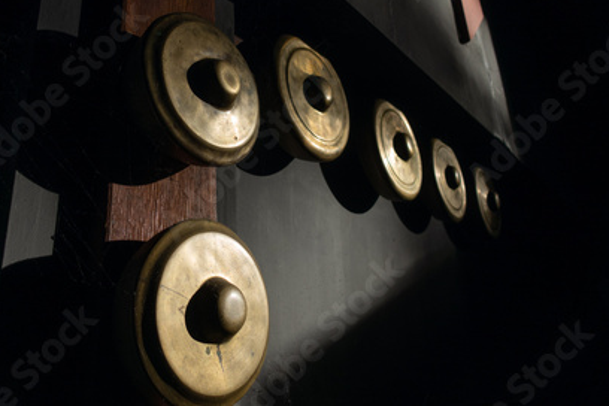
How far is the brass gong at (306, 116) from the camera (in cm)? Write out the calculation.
Edges: (300, 38), (318, 161)
Actual span ≈ 28.7 cm
Span in pixels = √((318 − 300)² + (161 − 38)²) = 124 px
Focal length ≈ 440 px
Depth = focal length × actual span ÷ span in pixels = 440 × 28.7 ÷ 124 = 101.8 cm
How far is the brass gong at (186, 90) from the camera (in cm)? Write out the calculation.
Edges: (190, 13), (190, 164)
Actual span ≈ 22.1 cm
Span in pixels = 164 − 13 = 151 px
Depth = focal length × actual span ÷ span in pixels = 440 × 22.1 ÷ 151 = 64.4 cm
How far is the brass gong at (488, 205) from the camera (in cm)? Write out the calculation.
Edges: (485, 167), (495, 236)
Actual span ≈ 30.8 cm
Span in pixels = √((495 − 485)² + (236 − 167)²) = 70 px
Depth = focal length × actual span ÷ span in pixels = 440 × 30.8 ÷ 70 = 193.6 cm
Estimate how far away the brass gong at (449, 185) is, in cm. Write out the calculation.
Edges: (443, 141), (446, 220)
Actual span ≈ 28.1 cm
Span in pixels = √((446 − 443)² + (220 − 141)²) = 79 px
Depth = focal length × actual span ÷ span in pixels = 440 × 28.1 ÷ 79 = 156.5 cm
